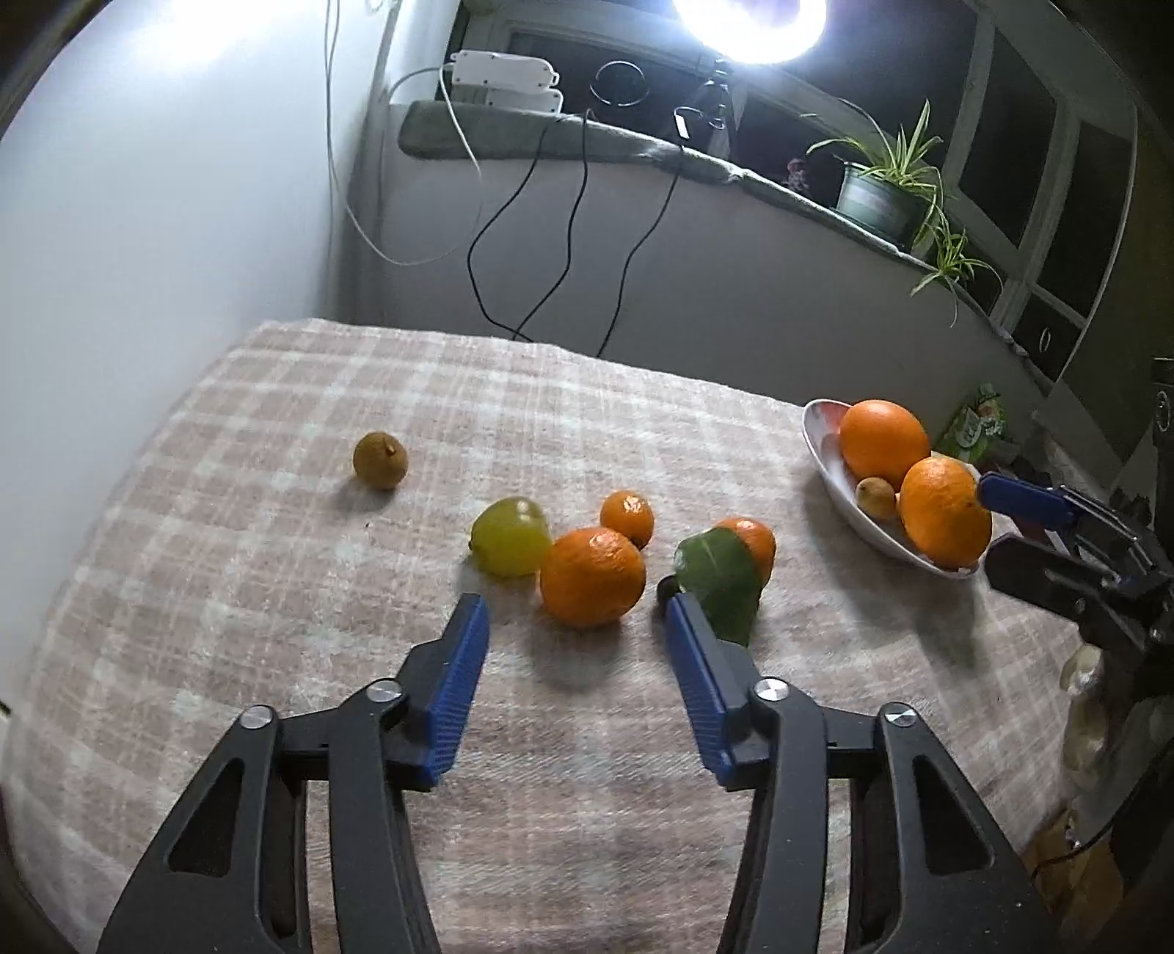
Cutting away the image from the top down, is the potted plant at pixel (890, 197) gone before the brown fruit at pixel (381, 459)? Yes
Counting pixel rows from the top of the image, which of the green leaf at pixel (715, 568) or the potted plant has the higher row index? The green leaf
After a horizontal flip of the image, would the green leaf sit on the left side of the green fruit at pixel (511, 538)? Yes
If you flipped this picture across its horizontal axis, on which side of the potted plant would the green fruit at pixel (511, 538) be: right or left? Left
Where should a robot be, right or left of the potted plant, to push it away from the side edge of the picture it's nearest? Right
Which direction, right or left, is a sideways-moving arm going if it passes over the brown fruit at pixel (381, 459) before the green leaf? Right
